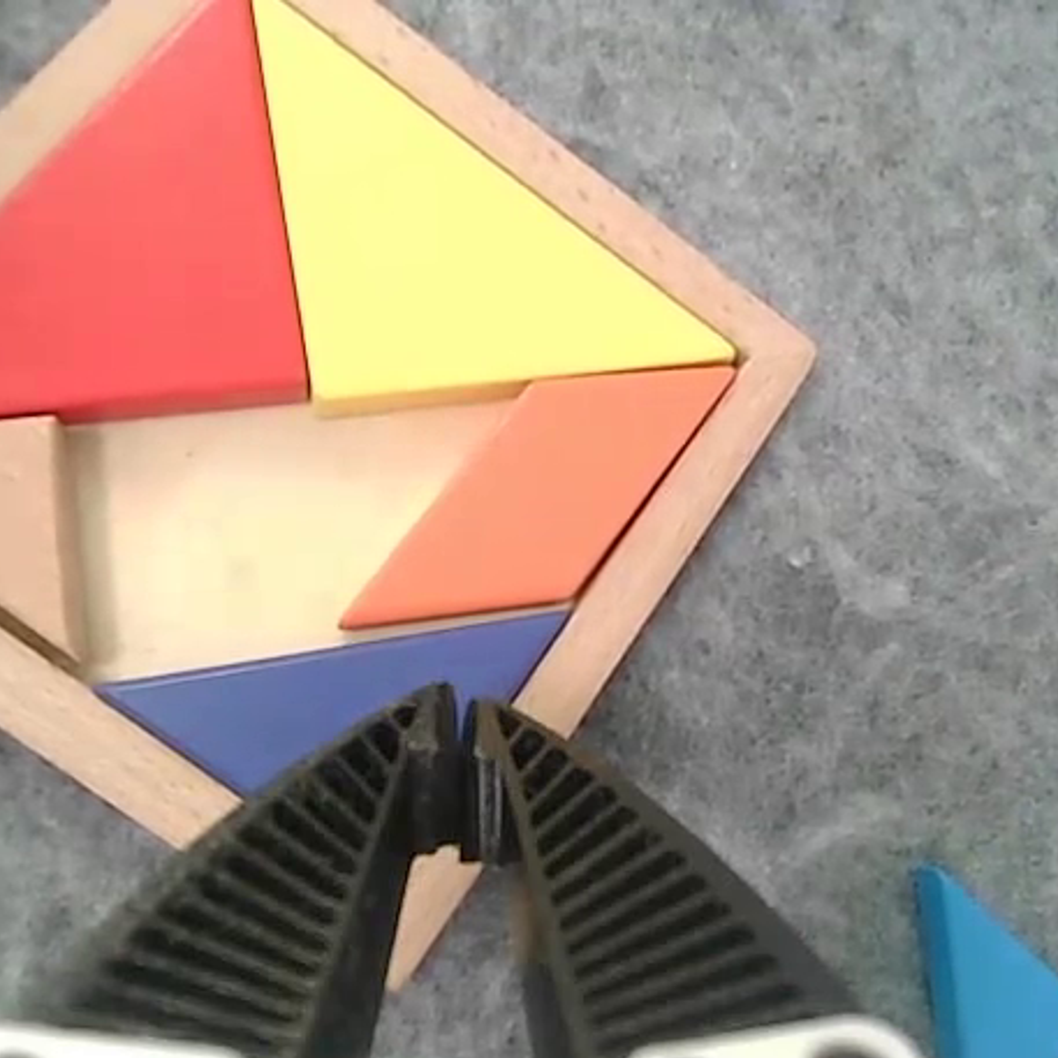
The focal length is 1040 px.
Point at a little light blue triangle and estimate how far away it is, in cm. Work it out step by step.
Position in the image: (985, 996)
Opposite edges: (933, 1039), (1021, 940)
Apparent span = sqrt((1021 - 933)^2 + (1039 - 940)^2) = 132 px
Actual span: about 2.1 cm
Distance = focal length * actual span / apparent span = 1040 * 2.1 / 132 = 16.5 cm
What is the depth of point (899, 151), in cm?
19.9
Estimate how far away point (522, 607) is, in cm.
15.9
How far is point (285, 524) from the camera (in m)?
0.158
